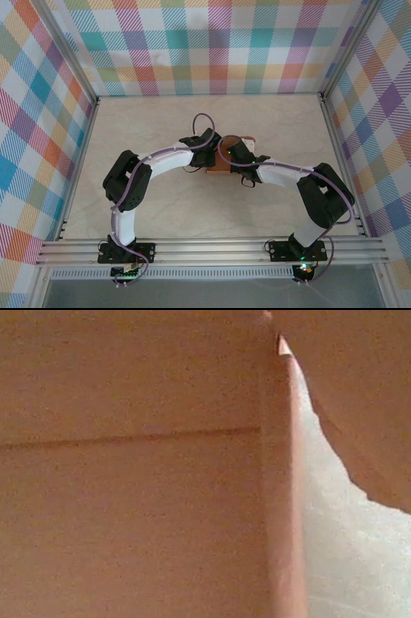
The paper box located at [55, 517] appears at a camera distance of 14.7 cm.
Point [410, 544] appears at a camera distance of 13.0 cm.
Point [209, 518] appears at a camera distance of 14.0 cm.
